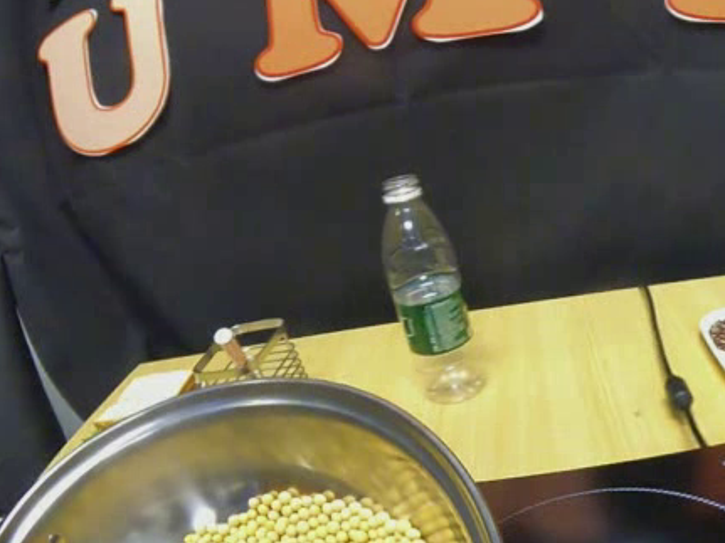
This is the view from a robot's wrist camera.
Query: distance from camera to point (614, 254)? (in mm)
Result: 666 mm
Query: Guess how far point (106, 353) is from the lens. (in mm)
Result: 877 mm
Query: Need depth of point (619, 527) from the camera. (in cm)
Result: 22.4 cm
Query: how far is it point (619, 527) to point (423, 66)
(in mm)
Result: 610 mm
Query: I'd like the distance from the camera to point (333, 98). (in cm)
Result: 68.1 cm
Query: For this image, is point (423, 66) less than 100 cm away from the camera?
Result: yep
